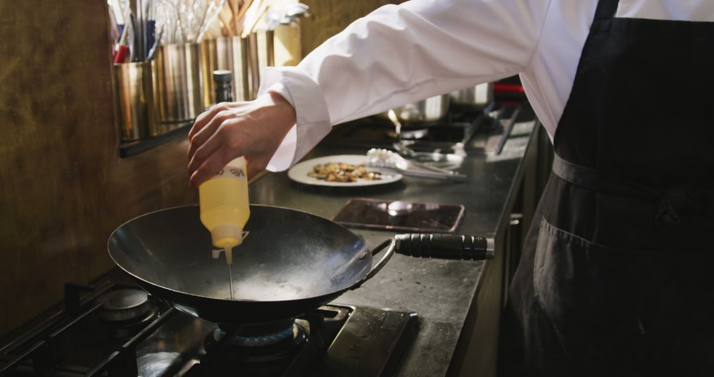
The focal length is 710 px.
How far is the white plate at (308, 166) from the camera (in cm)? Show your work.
Endpoints: (287, 175), (402, 175)
Actual size ≈ 31.3 cm
Apparent size = 402 − 287 = 115 px
Distance = focal length × actual size / apparent size = 710 × 31.3 / 115 = 193.2 cm
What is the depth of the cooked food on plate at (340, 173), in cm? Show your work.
Endpoints: (307, 174), (381, 174)
Actual size ≈ 19.8 cm
Apparent size = 381 − 307 = 74 px
Distance = focal length × actual size / apparent size = 710 × 19.8 / 74 = 190.0 cm
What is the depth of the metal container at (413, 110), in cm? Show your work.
Endpoints: (385, 115), (449, 99)
Actual size ≈ 22.8 cm
Apparent size = √((449 − 385)² + (115 − 99)²) = 66 px
Distance = focal length × actual size / apparent size = 710 × 22.8 / 66 = 245.3 cm
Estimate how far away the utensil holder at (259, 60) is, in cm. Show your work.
Endpoints: (256, 31), (258, 95)
Actual size ≈ 16.9 cm
Apparent size = √((258 − 256)² + (95 − 31)²) = 64 px
Distance = focal length × actual size / apparent size = 710 × 16.9 / 64 = 187.5 cm
